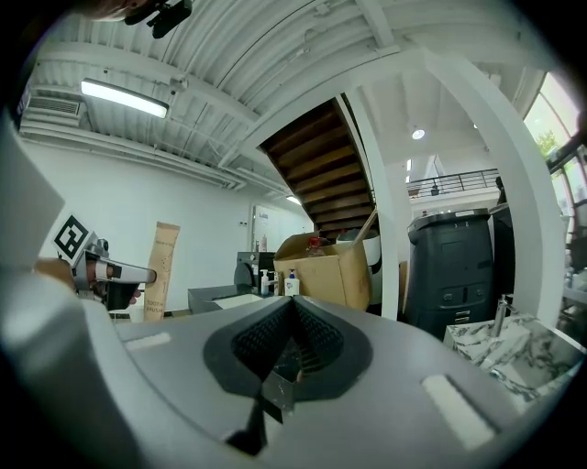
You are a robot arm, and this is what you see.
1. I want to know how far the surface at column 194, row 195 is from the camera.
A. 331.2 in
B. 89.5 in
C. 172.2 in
B. 89.5 in
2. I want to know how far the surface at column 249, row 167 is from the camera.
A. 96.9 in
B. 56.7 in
A. 96.9 in
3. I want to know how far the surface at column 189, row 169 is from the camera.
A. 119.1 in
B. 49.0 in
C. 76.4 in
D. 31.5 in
C. 76.4 in
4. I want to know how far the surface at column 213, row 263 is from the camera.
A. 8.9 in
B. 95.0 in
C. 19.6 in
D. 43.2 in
B. 95.0 in
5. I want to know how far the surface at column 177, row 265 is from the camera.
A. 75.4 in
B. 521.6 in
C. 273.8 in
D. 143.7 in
A. 75.4 in
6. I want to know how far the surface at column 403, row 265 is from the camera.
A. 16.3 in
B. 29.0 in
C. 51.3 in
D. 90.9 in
C. 51.3 in
